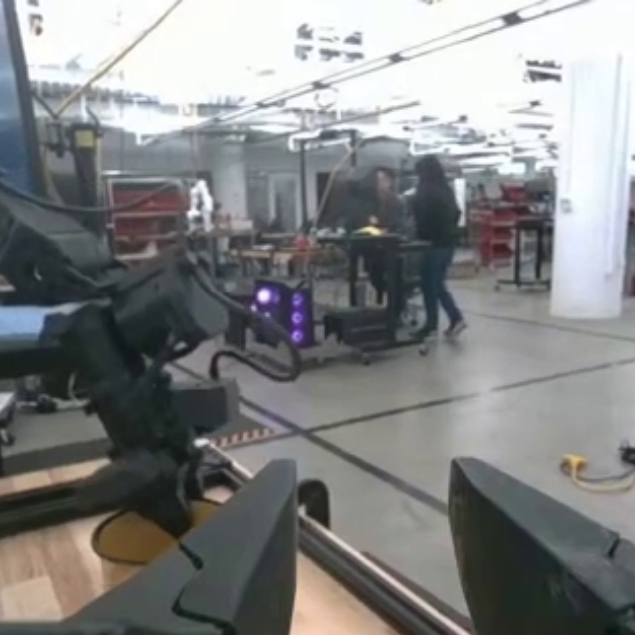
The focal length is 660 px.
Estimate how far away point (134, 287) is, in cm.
50.5
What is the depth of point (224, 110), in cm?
593.0
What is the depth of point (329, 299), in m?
5.837
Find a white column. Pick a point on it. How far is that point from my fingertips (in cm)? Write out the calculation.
Where the fingertips would meet: pixel (374, 481), depth: about 10.9 cm
White column: pixel (593, 183), depth: about 573.1 cm
Forward = object depth - fingertip depth = 573.1 - 10.9 = 562.2 cm
Right of the fingertips: about 246.4 cm
Down from the fingertips: about -163.6 cm
Straight-line distance = sqrt(forward^2 + right^2 + down^2) = sqrt(562.2^2 + 246.4^2 + (-163.6)^2) = 635.3 cm
